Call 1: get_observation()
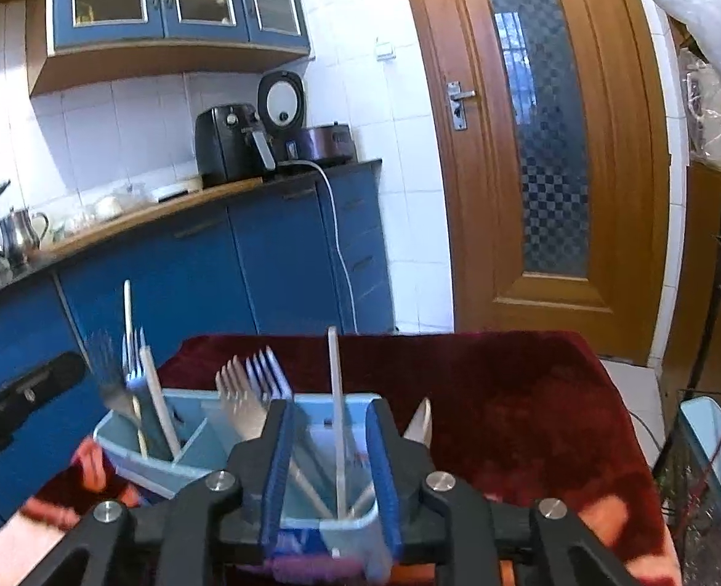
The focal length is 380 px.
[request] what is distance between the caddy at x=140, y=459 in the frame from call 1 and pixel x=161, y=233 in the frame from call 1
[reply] 0.700 m
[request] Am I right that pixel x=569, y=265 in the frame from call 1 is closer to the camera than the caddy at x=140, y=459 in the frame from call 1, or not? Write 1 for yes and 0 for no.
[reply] 0
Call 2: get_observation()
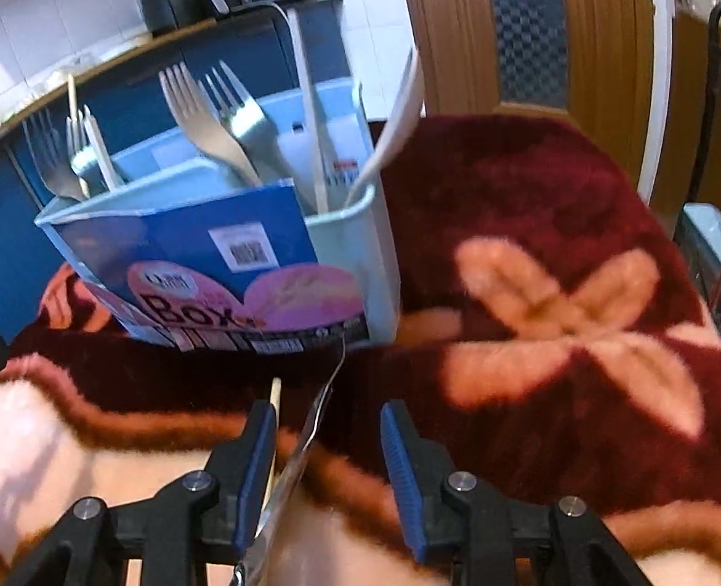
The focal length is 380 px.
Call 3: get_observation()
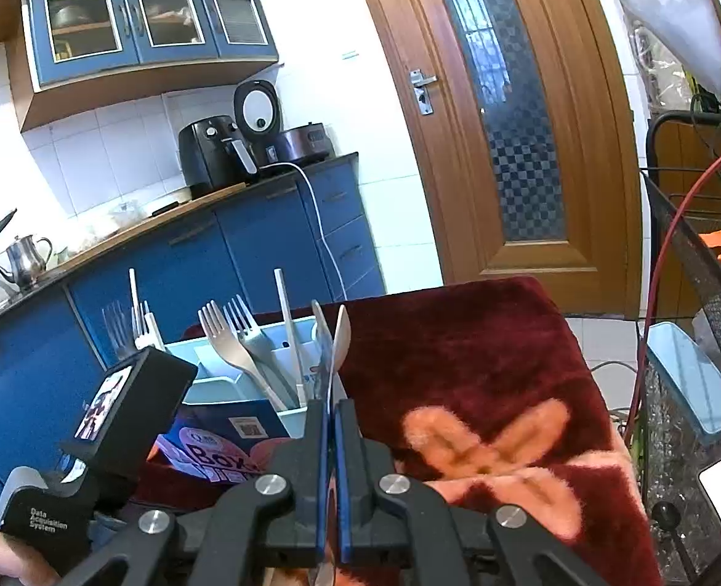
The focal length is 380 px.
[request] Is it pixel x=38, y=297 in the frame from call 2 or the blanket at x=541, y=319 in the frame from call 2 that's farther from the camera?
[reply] pixel x=38, y=297 in the frame from call 2
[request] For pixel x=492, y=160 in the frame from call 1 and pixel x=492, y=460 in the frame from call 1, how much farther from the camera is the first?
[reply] 0.962 m
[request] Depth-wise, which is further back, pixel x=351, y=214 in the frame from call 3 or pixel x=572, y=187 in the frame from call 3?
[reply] pixel x=351, y=214 in the frame from call 3
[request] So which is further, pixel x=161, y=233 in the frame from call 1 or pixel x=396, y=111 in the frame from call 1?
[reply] pixel x=396, y=111 in the frame from call 1
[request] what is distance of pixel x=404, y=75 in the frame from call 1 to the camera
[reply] 1.279 m
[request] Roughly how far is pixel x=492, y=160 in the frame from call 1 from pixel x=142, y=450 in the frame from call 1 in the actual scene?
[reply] 1.329 m
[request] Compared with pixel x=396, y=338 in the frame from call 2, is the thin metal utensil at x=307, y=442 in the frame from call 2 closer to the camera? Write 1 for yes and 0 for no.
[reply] 1
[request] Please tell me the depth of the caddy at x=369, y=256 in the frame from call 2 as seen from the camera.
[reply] 0.159 m
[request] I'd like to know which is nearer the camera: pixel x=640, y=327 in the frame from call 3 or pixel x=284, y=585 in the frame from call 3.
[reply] pixel x=284, y=585 in the frame from call 3
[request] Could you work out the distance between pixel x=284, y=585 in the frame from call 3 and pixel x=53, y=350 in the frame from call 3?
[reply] 0.730 m
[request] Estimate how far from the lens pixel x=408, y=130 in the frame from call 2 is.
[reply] 0.132 m
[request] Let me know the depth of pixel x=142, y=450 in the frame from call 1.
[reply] 0.225 m
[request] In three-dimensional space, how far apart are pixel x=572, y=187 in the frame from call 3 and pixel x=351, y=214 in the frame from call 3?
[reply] 0.894 m
